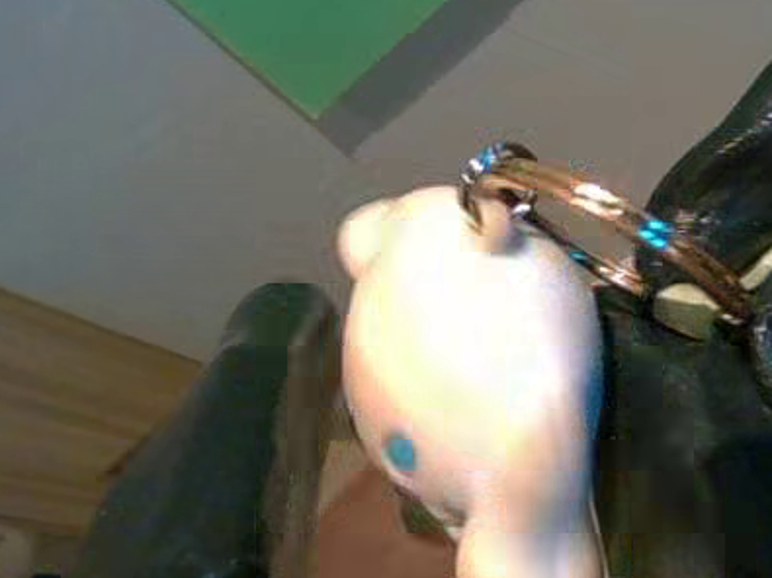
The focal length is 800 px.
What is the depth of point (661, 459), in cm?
7.3
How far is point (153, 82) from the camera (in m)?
0.581
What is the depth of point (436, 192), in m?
0.087
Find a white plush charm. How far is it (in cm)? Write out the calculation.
Pixel: (473, 344)
Endpoints: (356, 425), (596, 415)
Apparent span = √((596 - 356)² + (425 - 415)²) = 240 px
Real span ≈ 2.4 cm
Depth = focal length · real span / apparent span = 800 · 2.4 / 240 = 8.0 cm
